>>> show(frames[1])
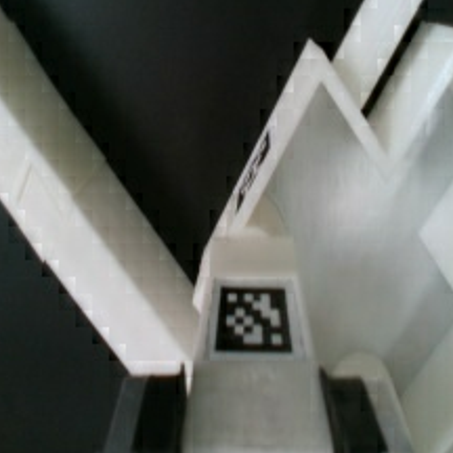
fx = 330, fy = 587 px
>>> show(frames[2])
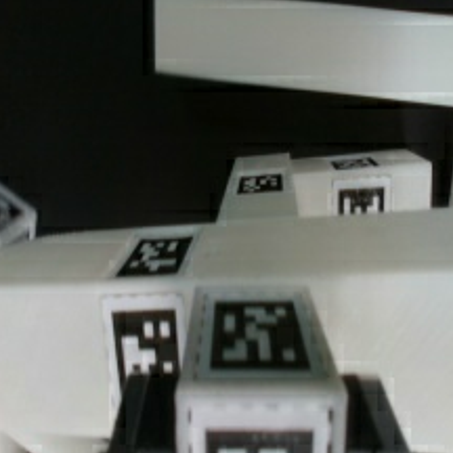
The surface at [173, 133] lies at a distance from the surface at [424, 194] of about 13.0 centimetres.
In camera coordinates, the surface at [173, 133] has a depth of 19.2 centimetres.
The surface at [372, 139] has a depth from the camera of 17.7 centimetres.
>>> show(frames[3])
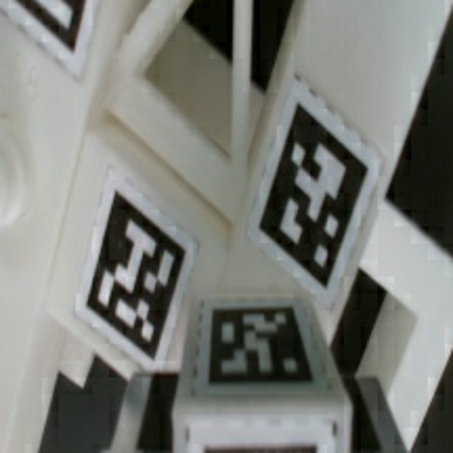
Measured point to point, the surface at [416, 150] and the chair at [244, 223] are 12.7 centimetres apart.
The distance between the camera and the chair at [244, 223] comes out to 9.0 centimetres.
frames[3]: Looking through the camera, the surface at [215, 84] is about 15.2 centimetres away.
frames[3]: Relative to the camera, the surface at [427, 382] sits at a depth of 16.2 centimetres.
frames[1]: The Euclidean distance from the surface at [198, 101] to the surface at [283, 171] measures 4.2 centimetres.
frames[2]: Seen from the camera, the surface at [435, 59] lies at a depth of 14.0 centimetres.
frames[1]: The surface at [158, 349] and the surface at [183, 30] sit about 7.6 centimetres from each other.
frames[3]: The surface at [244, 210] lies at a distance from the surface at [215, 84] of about 7.2 centimetres.
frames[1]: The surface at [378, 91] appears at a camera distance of 13.7 centimetres.
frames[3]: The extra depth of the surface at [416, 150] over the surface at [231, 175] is 8.0 centimetres.
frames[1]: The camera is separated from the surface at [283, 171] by 14.7 centimetres.
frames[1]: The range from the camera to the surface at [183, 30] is 14.0 centimetres.
